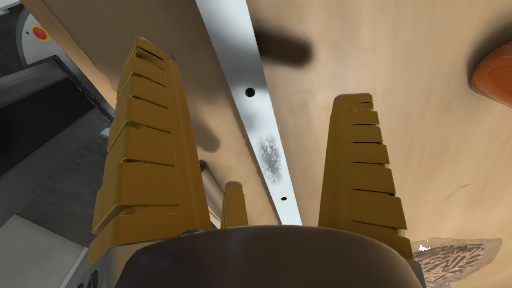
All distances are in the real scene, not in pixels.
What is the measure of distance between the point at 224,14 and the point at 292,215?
0.213 meters

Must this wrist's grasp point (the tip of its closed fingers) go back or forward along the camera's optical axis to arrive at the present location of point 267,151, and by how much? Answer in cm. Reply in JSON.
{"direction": "forward", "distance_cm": 2.3}

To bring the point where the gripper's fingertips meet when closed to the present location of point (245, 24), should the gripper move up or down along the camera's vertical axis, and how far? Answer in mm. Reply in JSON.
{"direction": "up", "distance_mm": 53}

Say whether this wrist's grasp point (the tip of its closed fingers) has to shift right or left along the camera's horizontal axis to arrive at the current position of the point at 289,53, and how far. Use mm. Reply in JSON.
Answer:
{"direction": "right", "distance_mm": 32}

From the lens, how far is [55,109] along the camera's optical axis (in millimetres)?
591

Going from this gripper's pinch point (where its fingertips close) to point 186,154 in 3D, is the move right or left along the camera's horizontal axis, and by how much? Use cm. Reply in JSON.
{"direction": "left", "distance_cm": 1.9}

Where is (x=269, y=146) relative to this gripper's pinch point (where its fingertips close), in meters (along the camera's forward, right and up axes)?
(0.020, 0.016, -0.015)

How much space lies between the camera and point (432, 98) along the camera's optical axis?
0.589ft

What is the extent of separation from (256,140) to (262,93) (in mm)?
41

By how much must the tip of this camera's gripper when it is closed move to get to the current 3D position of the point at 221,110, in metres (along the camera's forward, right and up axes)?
(0.042, -0.028, 0.020)

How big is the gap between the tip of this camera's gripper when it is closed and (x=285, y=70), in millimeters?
62

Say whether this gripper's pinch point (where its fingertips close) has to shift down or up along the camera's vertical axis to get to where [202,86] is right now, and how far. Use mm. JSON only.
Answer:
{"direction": "up", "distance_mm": 38}

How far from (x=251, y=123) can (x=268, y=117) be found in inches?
0.54

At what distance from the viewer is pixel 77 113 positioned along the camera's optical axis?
654mm

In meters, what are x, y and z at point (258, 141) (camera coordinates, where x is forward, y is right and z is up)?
(0.151, 0.002, 0.002)

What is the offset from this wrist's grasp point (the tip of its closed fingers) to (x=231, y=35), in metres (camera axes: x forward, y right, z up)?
(-0.032, -0.009, 0.048)

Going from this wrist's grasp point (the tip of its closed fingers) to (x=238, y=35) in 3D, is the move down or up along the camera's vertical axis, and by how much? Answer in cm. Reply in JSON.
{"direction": "up", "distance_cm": 4.8}

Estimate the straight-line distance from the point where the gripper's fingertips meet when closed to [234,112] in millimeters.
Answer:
50

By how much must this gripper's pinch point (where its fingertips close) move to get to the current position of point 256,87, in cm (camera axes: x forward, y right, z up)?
(-1.2, 0.5, 2.5)

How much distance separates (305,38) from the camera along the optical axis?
0.142m
